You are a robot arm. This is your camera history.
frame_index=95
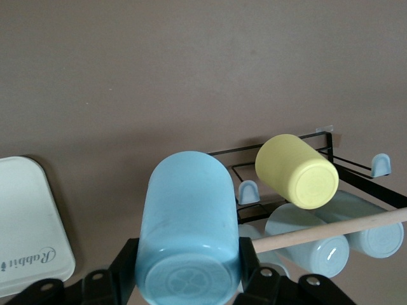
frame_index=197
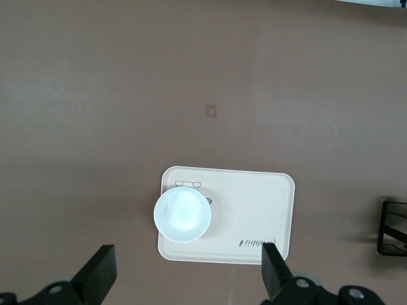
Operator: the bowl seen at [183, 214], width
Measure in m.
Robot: roughly 0.120 metres
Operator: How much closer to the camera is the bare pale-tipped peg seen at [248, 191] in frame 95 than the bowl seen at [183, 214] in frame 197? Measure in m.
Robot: 0.302 metres
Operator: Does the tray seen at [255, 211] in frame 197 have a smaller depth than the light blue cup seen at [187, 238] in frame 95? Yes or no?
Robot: no
